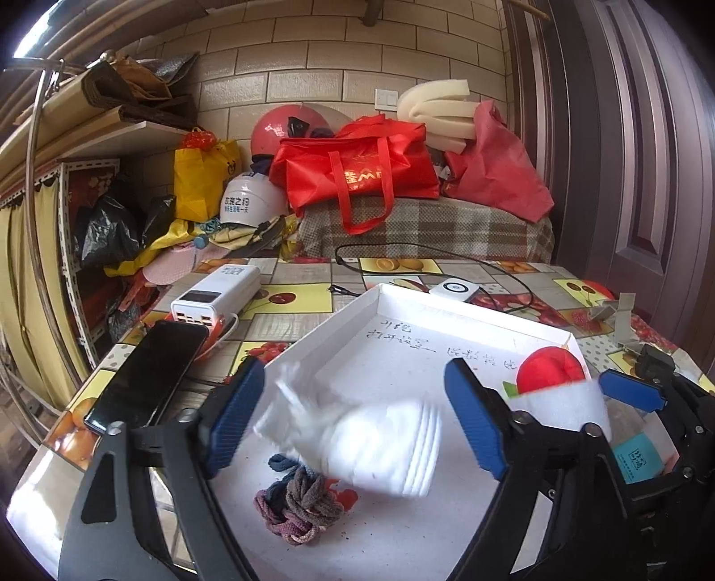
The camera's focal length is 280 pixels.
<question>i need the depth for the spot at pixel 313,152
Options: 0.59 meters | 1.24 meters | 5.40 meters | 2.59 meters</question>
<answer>0.59 meters</answer>
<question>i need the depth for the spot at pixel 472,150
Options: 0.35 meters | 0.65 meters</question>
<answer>0.65 meters</answer>
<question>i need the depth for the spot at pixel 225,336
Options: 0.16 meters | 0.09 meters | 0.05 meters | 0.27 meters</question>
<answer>0.27 meters</answer>
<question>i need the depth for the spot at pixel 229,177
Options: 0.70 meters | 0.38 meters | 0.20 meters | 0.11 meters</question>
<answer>0.70 meters</answer>
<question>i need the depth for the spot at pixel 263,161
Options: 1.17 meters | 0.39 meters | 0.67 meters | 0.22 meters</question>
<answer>0.67 meters</answer>
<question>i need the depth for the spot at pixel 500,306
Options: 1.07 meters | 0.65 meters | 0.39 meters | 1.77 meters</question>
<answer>0.39 meters</answer>
